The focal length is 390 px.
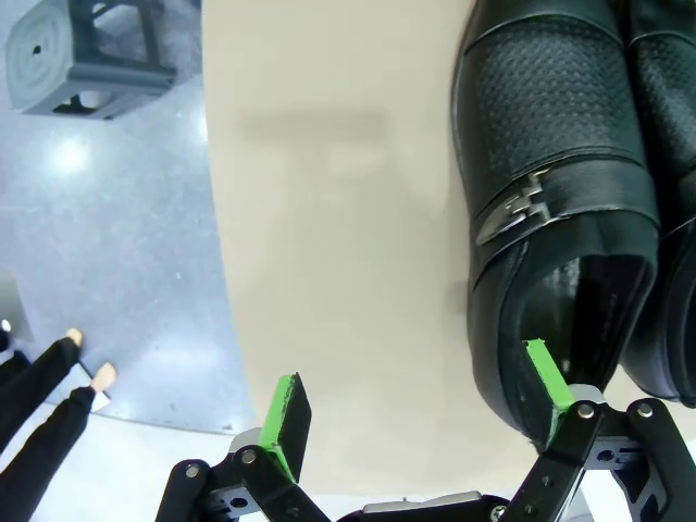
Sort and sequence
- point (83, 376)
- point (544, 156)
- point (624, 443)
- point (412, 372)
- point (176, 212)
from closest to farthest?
point (624, 443)
point (544, 156)
point (412, 372)
point (176, 212)
point (83, 376)

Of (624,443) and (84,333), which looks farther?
(84,333)

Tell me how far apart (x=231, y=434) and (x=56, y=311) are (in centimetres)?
95.4

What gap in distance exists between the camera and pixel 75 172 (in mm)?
1158

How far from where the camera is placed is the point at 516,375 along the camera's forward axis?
163 millimetres

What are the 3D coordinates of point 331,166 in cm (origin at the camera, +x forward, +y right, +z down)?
(21.5, -1.1, -5.6)

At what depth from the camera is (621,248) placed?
120mm

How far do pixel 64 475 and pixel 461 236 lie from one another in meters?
2.905

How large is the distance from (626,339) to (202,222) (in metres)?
1.214

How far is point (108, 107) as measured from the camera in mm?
990

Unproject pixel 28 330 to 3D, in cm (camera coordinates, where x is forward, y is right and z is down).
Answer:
(145.2, -157.7, 30.6)

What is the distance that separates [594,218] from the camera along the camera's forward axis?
12.4 centimetres

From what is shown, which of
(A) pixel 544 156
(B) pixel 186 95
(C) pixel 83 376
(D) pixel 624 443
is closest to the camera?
(D) pixel 624 443

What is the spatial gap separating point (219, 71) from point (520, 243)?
183mm

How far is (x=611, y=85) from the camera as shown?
0.446ft

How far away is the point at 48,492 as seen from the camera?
2.002 metres

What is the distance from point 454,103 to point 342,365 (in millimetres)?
179

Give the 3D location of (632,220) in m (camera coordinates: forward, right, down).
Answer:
(0.120, 0.105, -0.018)

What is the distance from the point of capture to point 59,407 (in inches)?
48.34

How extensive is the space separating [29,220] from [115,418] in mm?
1006

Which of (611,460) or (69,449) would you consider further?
(69,449)

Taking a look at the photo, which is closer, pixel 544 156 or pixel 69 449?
pixel 544 156

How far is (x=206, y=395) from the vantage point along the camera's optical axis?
146.1 cm
